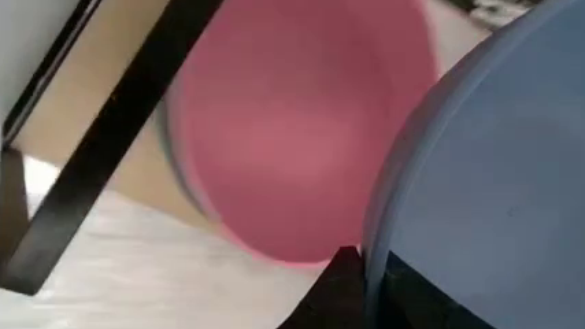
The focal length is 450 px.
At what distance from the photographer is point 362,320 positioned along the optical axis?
6.8cm

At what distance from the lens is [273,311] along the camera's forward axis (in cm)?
41.3

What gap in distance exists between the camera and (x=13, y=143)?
225mm

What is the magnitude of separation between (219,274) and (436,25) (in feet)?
0.987

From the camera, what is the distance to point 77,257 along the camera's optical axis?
0.994 feet

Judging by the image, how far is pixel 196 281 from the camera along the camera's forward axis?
35.8 cm

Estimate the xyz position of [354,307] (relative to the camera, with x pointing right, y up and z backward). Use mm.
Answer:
(10, -24, -71)

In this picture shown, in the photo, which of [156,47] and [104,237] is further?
[104,237]

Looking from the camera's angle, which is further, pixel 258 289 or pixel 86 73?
pixel 258 289

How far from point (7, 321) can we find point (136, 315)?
0.270 ft

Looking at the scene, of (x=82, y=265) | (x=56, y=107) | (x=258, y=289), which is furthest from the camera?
(x=258, y=289)

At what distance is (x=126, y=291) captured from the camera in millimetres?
329

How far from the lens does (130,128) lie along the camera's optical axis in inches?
4.68

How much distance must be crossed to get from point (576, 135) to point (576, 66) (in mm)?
23

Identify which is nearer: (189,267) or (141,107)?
(141,107)

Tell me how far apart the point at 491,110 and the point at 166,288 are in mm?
297

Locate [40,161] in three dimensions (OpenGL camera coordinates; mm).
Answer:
(-127, 1, -231)

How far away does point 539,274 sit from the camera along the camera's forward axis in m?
0.135

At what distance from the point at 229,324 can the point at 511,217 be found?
31.3cm

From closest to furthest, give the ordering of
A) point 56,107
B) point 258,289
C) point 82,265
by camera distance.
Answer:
1. point 56,107
2. point 82,265
3. point 258,289

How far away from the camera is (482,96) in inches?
4.41

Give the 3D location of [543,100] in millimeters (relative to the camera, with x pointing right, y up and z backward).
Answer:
(69, 18, -118)

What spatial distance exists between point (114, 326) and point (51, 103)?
0.184 metres
